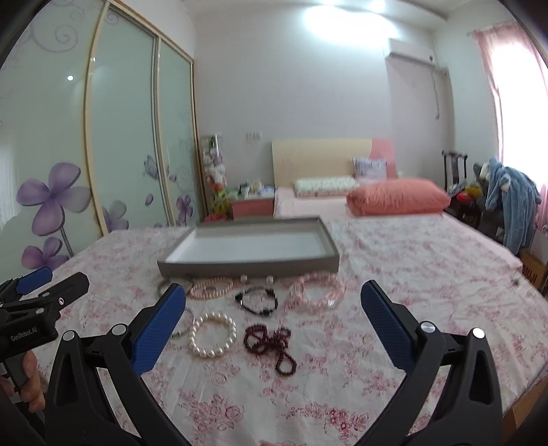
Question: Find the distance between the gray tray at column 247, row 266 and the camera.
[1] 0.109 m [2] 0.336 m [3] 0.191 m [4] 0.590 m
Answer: 2

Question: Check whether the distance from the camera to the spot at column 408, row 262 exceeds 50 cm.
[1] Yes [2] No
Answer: 2

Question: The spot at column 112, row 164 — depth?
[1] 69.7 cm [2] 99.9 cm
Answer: 2

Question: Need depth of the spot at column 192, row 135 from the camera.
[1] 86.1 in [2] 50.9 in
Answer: 1

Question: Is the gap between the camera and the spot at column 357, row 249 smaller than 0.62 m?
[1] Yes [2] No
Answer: 1

